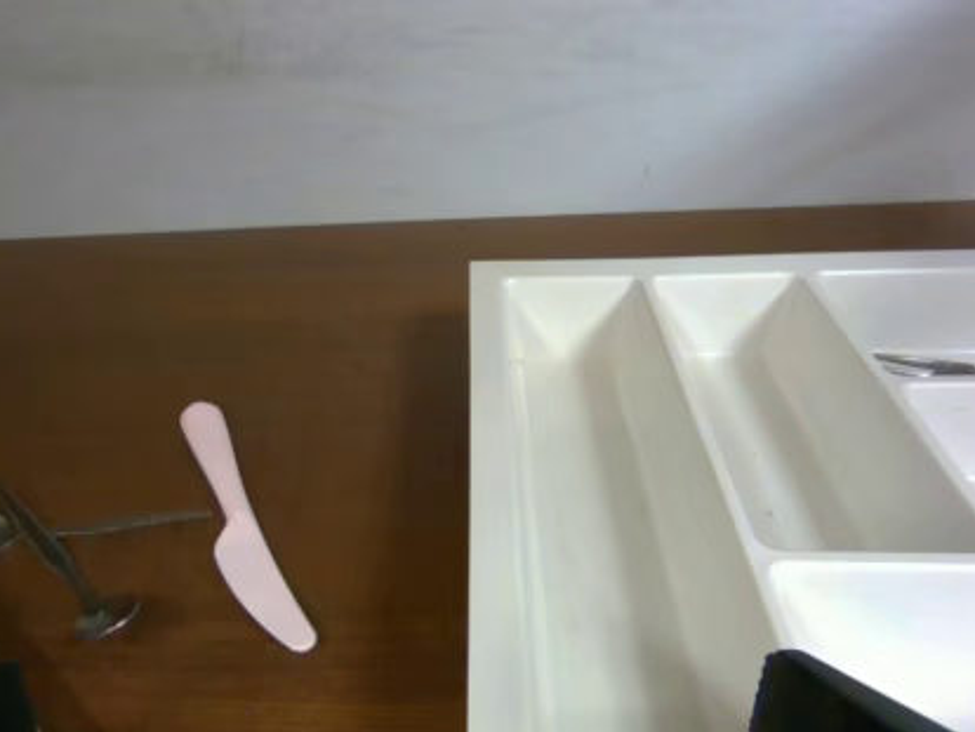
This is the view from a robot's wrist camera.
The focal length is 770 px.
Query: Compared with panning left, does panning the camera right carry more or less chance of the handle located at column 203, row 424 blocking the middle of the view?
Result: less
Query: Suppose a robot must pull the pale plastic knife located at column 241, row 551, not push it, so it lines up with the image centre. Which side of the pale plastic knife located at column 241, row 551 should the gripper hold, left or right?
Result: right
